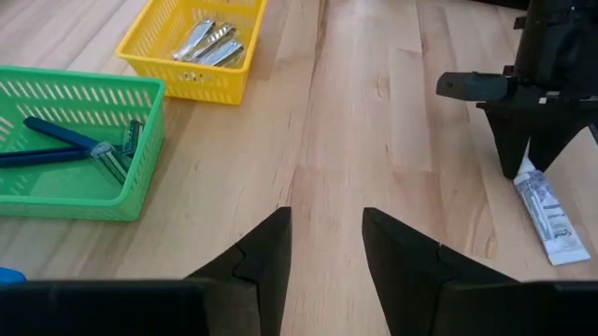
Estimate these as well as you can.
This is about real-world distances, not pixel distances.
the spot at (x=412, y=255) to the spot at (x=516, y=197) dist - 11.3 inches
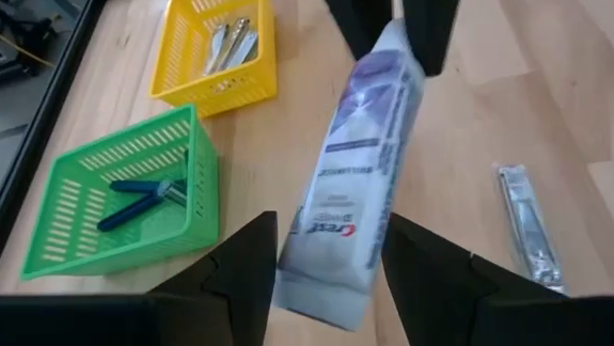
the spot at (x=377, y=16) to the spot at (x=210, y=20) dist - 12.4 inches
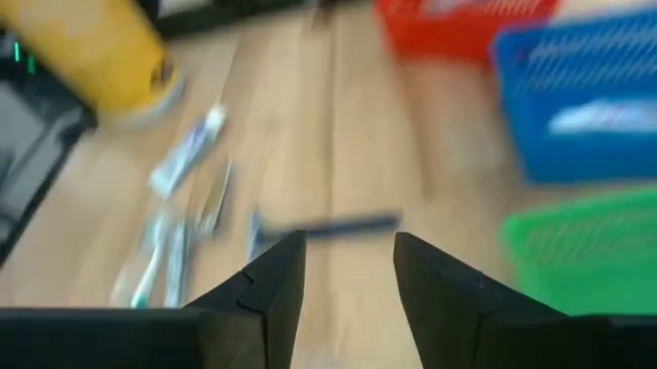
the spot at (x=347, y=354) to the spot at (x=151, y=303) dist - 6.3 inches
